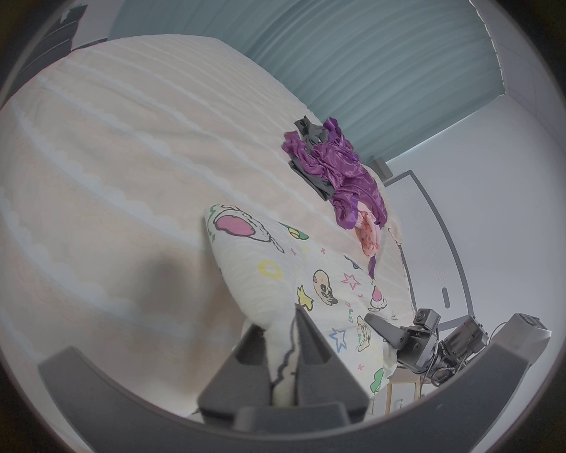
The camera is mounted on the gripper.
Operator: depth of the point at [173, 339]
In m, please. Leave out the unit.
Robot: 0.082
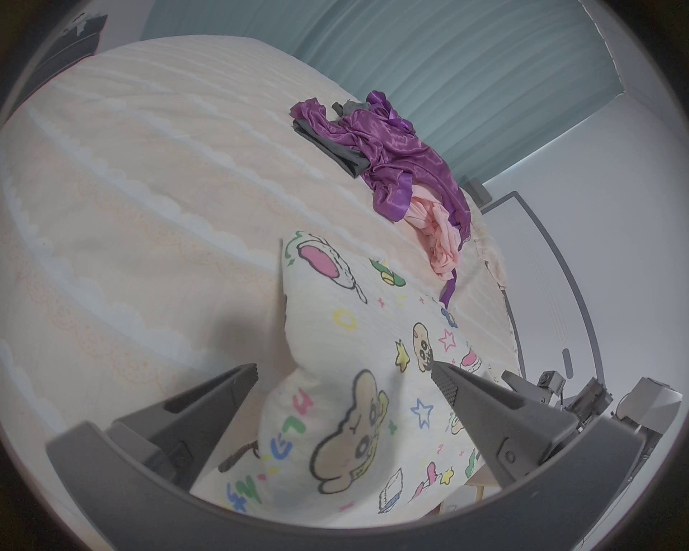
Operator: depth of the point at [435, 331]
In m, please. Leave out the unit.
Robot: 0.173
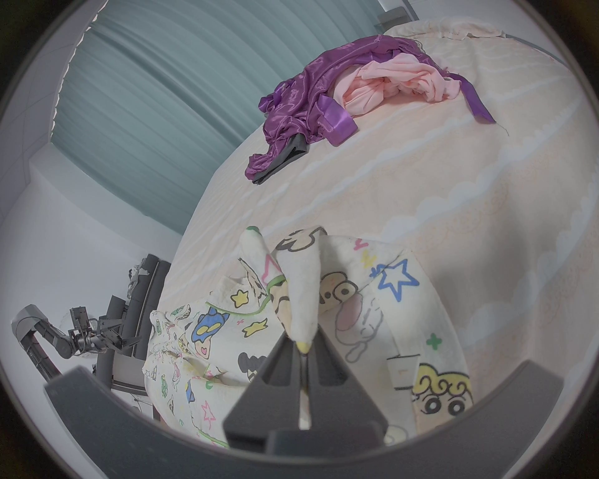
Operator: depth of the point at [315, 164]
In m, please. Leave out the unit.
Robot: 0.220
